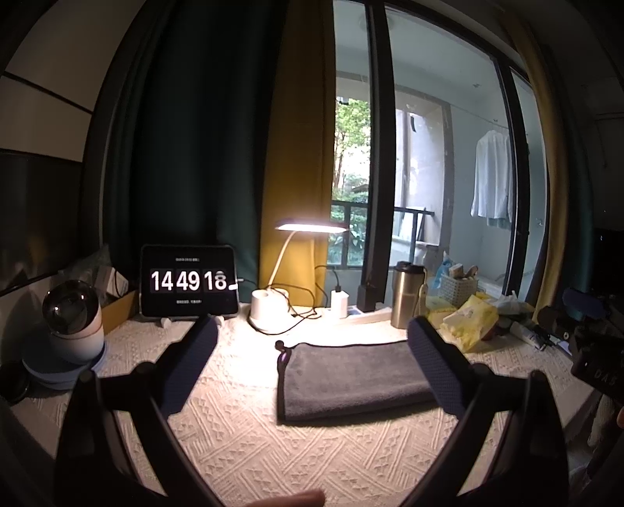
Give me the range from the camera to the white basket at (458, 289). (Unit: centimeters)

Maybe 58.8 centimeters.

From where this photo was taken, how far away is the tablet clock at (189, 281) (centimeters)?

Roughly 52.5 centimeters.

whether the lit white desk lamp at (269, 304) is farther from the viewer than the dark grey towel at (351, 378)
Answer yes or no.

yes

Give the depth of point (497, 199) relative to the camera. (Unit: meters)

Looks like 1.445 meters.

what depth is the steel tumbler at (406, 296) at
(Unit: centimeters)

It's roughly 54.3 centimeters from the lens.

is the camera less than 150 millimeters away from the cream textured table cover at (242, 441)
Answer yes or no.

no

